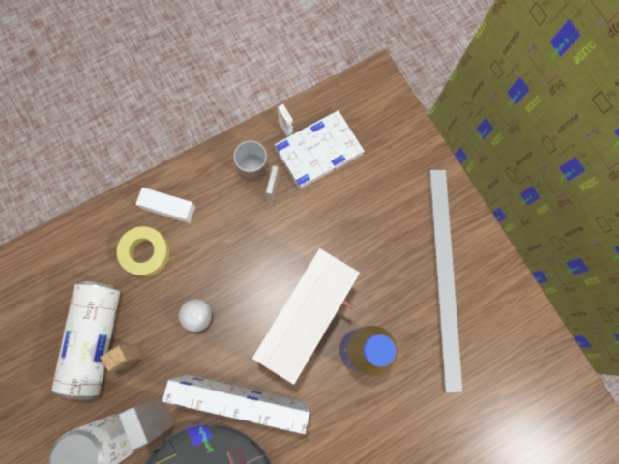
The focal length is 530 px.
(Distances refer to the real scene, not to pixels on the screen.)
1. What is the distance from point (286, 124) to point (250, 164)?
approx. 0.076 m
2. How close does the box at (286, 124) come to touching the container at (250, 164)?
approx. 0.044 m
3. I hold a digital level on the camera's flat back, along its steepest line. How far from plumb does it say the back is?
approx. 78 degrees
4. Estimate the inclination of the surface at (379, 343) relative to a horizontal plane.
approx. 0 degrees
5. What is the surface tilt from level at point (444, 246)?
approx. 0 degrees
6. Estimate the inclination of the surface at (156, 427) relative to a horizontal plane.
approx. 90 degrees
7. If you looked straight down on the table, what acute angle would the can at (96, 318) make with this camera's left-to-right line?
approx. 83 degrees
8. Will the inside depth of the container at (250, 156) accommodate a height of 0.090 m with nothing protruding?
no
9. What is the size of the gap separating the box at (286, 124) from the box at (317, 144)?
approx. 0.004 m
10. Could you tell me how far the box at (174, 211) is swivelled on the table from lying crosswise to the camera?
approx. 17 degrees
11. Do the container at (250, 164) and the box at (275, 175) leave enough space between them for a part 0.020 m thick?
no
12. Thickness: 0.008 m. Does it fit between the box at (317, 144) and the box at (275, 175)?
yes
